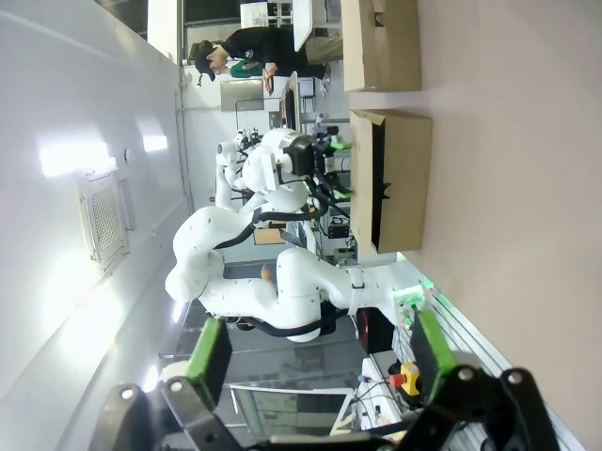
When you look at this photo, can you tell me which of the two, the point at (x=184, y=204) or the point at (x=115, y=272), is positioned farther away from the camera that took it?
The point at (x=184, y=204), I'd say.
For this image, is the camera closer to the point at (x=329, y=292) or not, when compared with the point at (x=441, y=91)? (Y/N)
N.
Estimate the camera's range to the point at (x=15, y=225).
Looks like 1.5 m.
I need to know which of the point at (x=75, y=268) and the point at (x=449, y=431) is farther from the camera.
My answer is the point at (x=75, y=268).
